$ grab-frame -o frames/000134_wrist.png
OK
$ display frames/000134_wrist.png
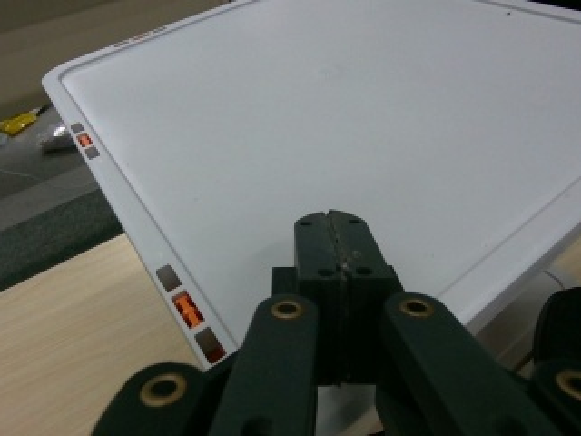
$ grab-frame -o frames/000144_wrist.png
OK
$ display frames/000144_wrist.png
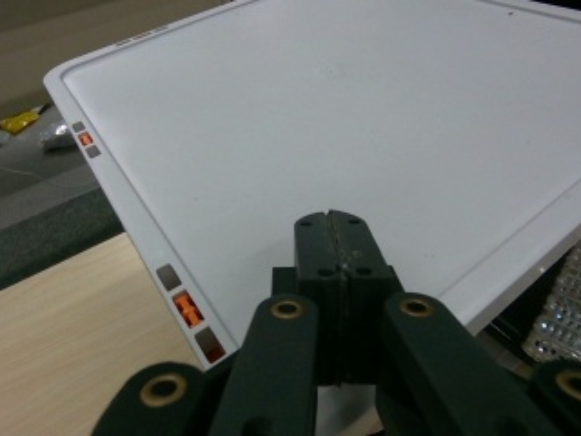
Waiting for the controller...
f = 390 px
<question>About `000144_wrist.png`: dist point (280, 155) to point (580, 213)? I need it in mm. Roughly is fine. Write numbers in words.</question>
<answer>One hundred seven millimetres.</answer>
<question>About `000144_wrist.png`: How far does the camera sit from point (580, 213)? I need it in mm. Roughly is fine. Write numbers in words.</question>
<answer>One hundred six millimetres.</answer>
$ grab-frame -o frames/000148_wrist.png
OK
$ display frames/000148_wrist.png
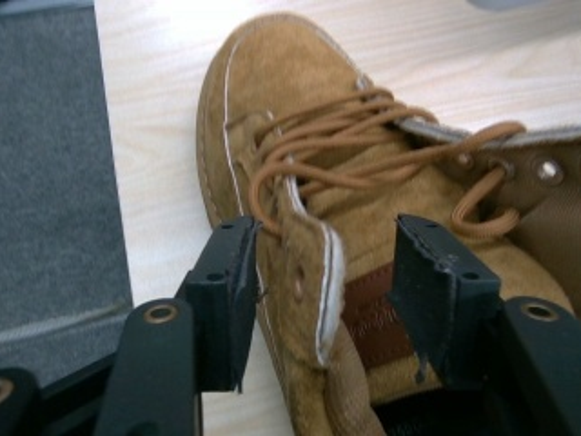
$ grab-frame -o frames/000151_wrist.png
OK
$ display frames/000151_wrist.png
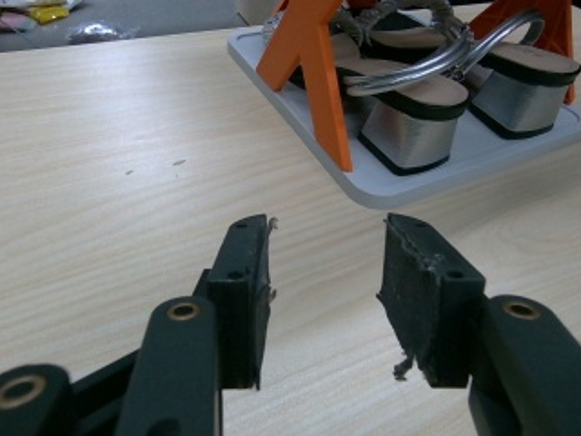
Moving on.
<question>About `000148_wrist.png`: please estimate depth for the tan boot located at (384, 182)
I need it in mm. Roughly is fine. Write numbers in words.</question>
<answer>One hundred fifty-five millimetres.</answer>
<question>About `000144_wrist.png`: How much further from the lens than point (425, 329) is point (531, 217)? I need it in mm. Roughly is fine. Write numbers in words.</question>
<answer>Forty-eight millimetres.</answer>
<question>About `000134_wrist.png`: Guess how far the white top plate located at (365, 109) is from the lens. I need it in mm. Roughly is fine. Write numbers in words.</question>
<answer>One hundred eighty-three millimetres.</answer>
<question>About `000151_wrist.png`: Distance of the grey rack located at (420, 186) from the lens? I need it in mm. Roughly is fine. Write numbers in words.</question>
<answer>Two hundred fifty-nine millimetres.</answer>
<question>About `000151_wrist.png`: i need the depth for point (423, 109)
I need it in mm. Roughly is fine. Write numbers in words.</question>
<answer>Two hundred thirty-four millimetres.</answer>
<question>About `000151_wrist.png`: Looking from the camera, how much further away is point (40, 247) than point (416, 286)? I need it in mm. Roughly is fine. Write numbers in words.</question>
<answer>One hundred thirty-four millimetres.</answer>
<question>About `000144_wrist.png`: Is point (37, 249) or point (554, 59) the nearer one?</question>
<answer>Point (554, 59).</answer>
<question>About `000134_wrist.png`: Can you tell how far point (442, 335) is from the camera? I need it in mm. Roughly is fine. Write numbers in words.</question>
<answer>Sixty-two millimetres.</answer>
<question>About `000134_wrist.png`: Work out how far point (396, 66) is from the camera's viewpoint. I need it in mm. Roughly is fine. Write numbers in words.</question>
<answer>Two hundred seven millimetres.</answer>
